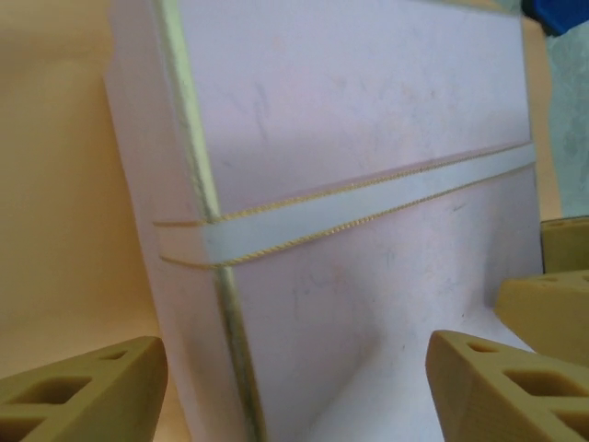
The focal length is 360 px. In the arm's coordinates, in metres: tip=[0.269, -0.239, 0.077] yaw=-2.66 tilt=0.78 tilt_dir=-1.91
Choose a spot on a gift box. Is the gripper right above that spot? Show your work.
Gift box: at (368, 137)
Where the gripper would land: (293, 349)
Offset right in the image ≈ 0.016 m
Offset up in the image ≈ 0.056 m
Image right, in the arm's axes = (cos(yaw), sin(yaw)) = (cos(-2.66), sin(-2.66)) = (-0.886, -0.463)
Image up, in the arm's axes = (-sin(yaw), cos(yaw)) = (0.463, -0.886)
Move = offset right × image right + offset up × image up = 0.016 × (-0.886, -0.463) + 0.056 × (0.463, -0.886) = (0.012, -0.057) m
Target = tip + move = (0.269, -0.239) + (0.012, -0.057) = (0.281, -0.296) m
Length of the move = √(0.012² + (-0.057)²) = 0.058 m
Lined up (within 0.02 m)? 0.058 ≥ 0.02, so no
